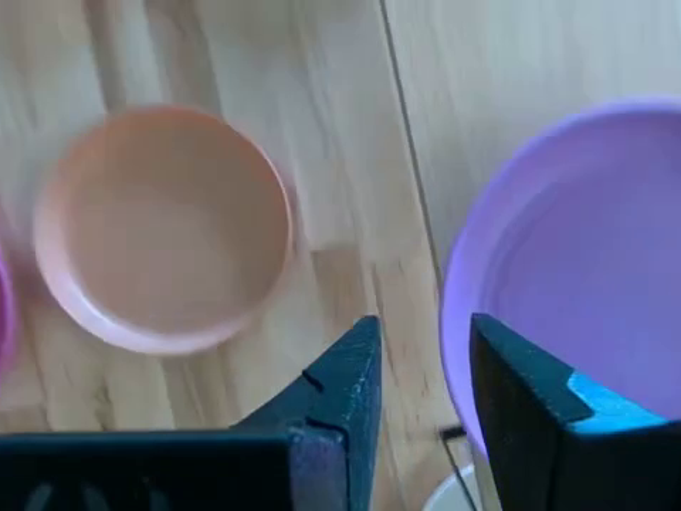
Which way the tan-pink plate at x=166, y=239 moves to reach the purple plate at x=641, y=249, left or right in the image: right.
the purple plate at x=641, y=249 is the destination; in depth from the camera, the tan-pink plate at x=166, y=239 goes closer
